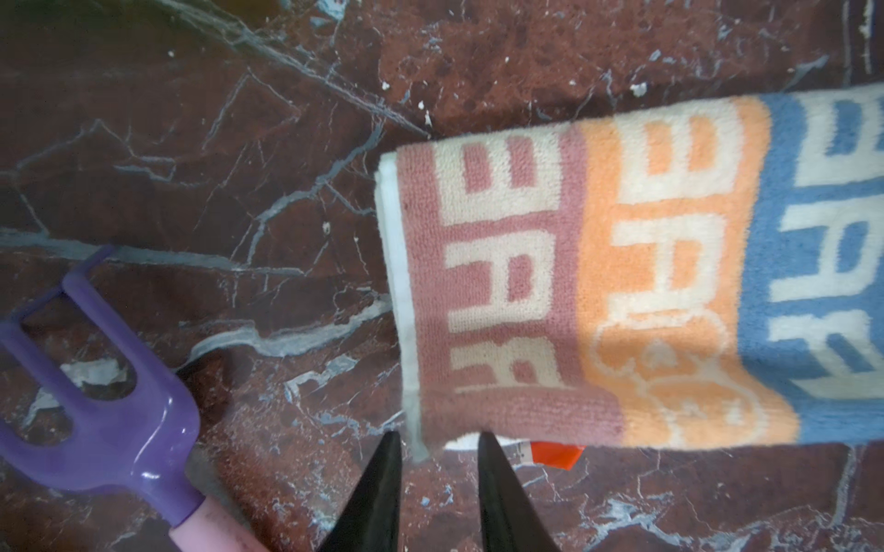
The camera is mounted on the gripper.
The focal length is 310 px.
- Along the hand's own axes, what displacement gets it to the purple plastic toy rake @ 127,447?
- left by 12.4cm, down by 2.5cm and forward by 2.2cm
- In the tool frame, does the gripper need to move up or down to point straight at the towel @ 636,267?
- up
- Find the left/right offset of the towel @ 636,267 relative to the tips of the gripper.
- right by 7.6cm
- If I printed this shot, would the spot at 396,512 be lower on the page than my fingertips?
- yes
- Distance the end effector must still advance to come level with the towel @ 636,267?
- 4.5cm
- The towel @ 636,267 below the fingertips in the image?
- no
